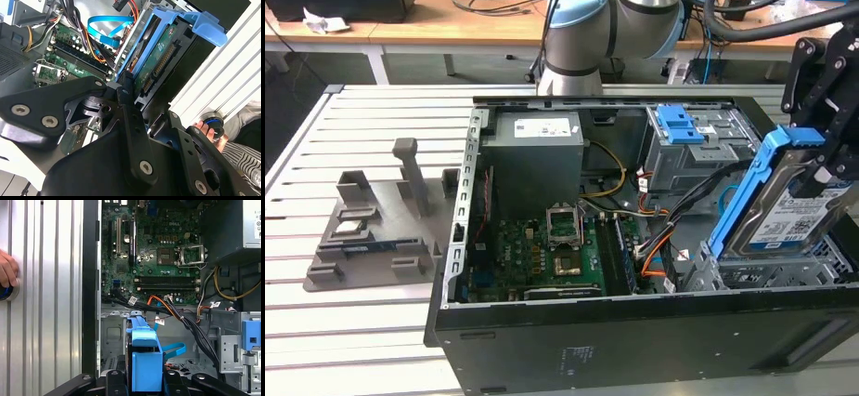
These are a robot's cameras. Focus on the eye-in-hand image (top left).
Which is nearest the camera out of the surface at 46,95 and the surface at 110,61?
the surface at 46,95
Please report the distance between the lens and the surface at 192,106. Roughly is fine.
19in
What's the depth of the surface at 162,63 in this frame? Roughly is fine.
5in
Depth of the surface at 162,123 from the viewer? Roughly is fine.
5in
